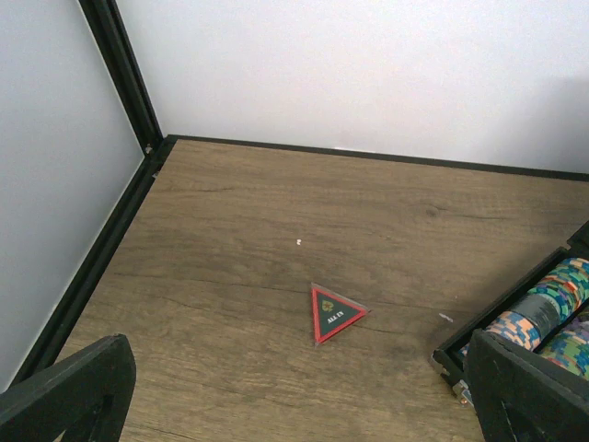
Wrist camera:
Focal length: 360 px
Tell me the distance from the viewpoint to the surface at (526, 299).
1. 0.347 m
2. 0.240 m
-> 1
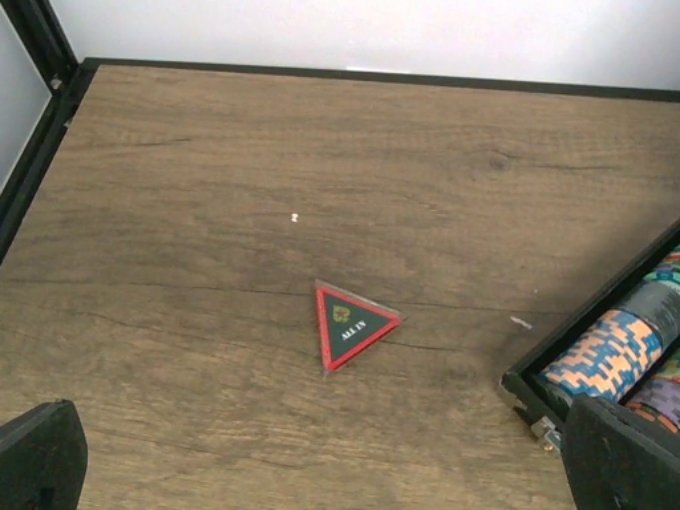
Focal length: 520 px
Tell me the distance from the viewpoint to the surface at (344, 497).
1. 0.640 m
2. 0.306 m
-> 2
